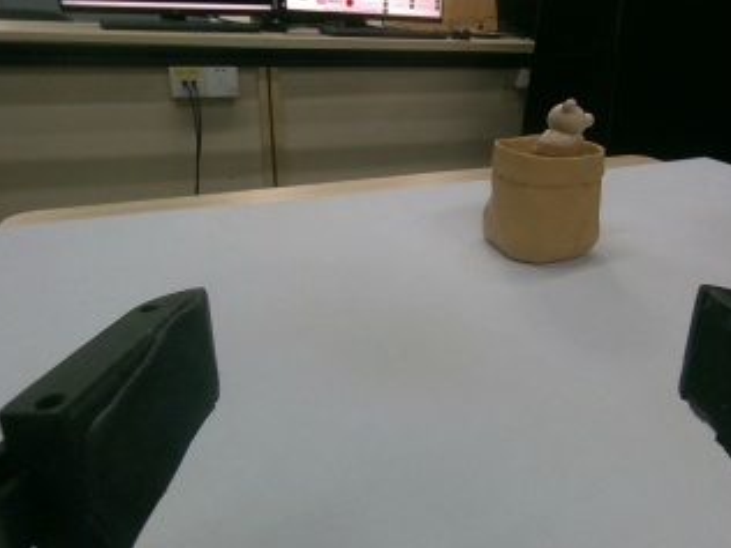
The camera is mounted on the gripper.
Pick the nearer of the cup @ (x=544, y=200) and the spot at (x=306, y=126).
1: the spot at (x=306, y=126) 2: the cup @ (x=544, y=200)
2

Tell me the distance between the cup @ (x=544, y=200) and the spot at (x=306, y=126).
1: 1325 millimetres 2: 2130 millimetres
1

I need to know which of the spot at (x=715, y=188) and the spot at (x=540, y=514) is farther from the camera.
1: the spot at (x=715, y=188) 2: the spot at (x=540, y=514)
1

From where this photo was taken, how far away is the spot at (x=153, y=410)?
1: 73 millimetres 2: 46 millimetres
1

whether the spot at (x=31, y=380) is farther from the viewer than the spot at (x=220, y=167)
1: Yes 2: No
2

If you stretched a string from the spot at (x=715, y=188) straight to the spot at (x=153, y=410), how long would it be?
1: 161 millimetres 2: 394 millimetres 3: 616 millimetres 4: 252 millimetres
3

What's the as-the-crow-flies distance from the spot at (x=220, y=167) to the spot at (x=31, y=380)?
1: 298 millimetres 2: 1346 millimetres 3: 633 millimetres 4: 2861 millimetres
2

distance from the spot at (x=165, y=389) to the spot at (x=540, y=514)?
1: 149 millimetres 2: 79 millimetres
1

